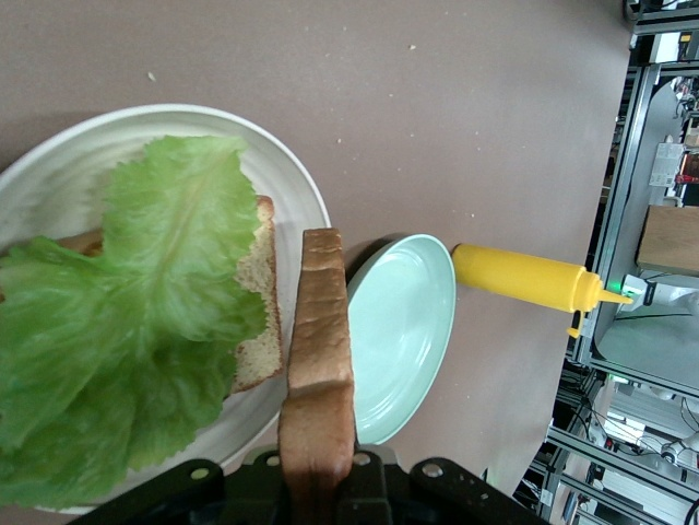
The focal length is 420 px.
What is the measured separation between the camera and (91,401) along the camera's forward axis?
0.551 feet

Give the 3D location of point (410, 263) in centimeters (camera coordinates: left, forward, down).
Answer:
(-5.4, 40.2, -0.4)

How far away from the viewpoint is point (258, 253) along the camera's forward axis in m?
0.244

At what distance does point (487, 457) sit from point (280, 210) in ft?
2.528

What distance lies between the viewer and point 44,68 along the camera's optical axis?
0.537 ft

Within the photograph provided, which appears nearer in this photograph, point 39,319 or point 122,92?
point 39,319

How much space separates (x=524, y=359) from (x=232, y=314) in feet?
2.677

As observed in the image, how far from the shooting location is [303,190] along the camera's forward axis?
0.853 feet

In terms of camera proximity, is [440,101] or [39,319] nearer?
[39,319]

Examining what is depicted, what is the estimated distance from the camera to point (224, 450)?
0.255 m

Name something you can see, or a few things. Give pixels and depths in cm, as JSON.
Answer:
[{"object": "plate", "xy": [273, 165], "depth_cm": 23.9}, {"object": "lettuce", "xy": [131, 317], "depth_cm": 17.9}, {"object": "held slice", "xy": [321, 350], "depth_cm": 13.1}]

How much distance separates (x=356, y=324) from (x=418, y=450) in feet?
0.889

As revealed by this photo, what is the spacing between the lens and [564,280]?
0.419 m

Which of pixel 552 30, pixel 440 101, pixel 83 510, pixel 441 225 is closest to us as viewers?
pixel 83 510

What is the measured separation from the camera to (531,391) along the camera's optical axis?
3.369 feet

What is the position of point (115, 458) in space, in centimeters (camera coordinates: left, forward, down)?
(9.8, 17.3, 7.9)

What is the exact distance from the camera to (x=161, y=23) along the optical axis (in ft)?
0.633

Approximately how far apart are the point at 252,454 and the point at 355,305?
23.3 cm
